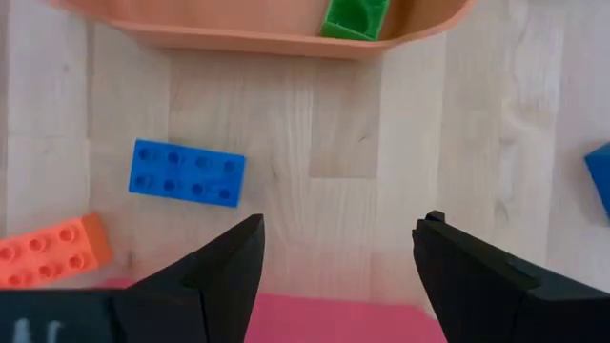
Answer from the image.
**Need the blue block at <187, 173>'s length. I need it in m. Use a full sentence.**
Tip to tip, the blue block at <187, 173> measures about 0.064 m.

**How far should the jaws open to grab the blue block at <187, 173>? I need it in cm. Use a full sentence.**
The breadth of the blue block at <187, 173> is about 3.1 cm.

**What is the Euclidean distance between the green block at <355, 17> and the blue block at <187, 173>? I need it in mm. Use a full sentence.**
The estimated distance from the blue block at <187, 173> to the green block at <355, 17> is 135 mm.

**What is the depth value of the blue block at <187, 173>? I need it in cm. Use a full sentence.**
From the lens, the blue block at <187, 173> is about 17.9 cm away.

